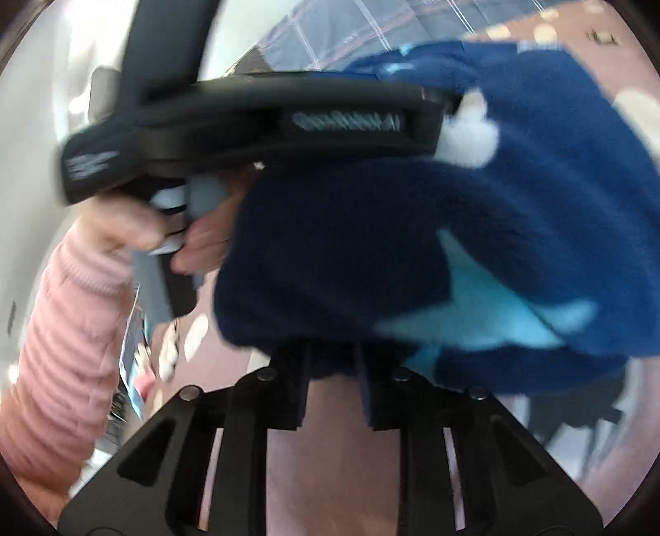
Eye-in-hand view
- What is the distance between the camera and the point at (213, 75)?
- 1076 millimetres
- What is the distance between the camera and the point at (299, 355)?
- 92 millimetres
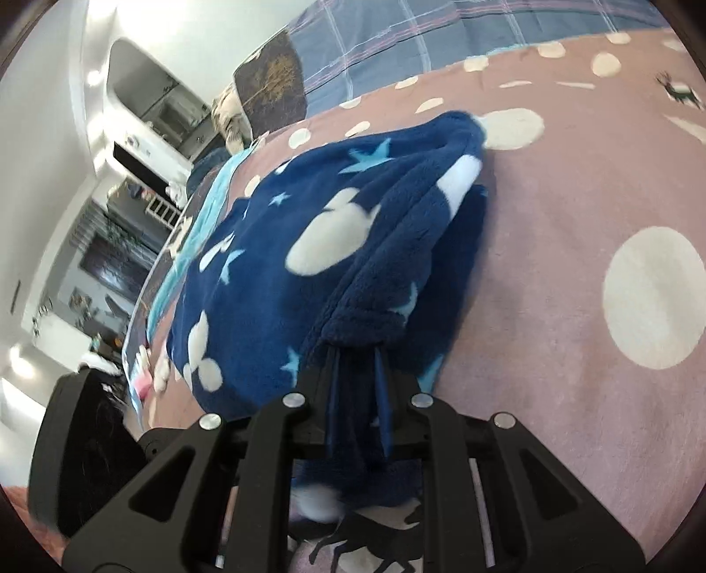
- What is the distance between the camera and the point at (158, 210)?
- 3299 millimetres
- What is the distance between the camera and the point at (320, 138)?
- 652 millimetres
